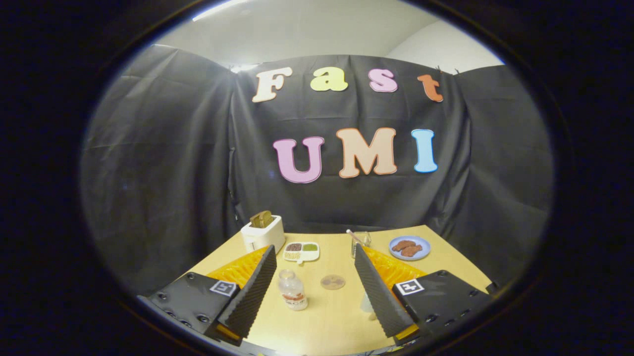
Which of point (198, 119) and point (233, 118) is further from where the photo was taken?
point (233, 118)

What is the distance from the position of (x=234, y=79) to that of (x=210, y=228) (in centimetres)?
124.1

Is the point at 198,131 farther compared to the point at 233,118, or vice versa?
the point at 233,118

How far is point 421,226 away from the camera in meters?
0.796

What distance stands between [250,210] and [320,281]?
28.29 inches

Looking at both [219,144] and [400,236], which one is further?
[219,144]

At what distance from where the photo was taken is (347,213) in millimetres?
945

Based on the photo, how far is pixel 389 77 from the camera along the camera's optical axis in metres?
0.782

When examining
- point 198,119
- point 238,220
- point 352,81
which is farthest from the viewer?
point 238,220

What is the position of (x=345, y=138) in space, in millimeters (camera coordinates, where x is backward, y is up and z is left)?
(-877, 296, -138)

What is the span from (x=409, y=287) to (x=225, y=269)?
119mm

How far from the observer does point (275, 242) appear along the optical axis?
631 mm

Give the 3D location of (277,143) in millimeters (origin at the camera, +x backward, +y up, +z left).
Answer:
(-918, 280, 259)

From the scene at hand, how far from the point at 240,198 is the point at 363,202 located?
78.1 centimetres

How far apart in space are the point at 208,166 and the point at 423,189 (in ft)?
4.375

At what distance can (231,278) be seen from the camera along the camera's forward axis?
77 mm

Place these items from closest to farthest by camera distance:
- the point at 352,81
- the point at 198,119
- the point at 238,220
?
the point at 198,119 → the point at 352,81 → the point at 238,220

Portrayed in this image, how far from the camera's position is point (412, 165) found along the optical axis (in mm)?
873

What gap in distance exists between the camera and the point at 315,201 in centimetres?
95.6

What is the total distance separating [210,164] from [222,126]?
1.011 ft

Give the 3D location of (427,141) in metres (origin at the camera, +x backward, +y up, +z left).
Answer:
(-0.838, 0.312, -0.677)

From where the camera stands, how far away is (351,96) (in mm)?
834

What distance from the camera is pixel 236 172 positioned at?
0.951 meters
